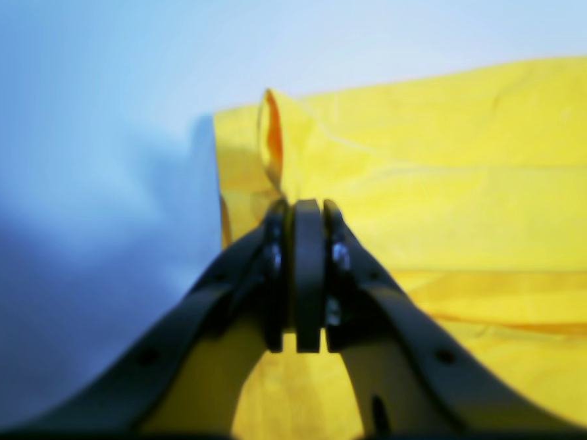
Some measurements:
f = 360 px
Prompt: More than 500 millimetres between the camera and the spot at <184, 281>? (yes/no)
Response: No.

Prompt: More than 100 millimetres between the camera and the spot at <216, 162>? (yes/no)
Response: Yes.

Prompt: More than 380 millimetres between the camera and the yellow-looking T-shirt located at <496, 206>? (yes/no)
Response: No.

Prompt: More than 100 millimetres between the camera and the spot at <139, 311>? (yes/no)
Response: Yes.

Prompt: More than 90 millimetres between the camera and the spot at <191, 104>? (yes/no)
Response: Yes.

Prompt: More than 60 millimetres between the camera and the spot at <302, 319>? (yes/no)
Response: Yes.

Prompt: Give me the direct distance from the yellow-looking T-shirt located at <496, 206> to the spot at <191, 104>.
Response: Around 173 millimetres.

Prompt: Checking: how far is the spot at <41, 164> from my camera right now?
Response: The camera is 220 millimetres from the spot at <41, 164>.

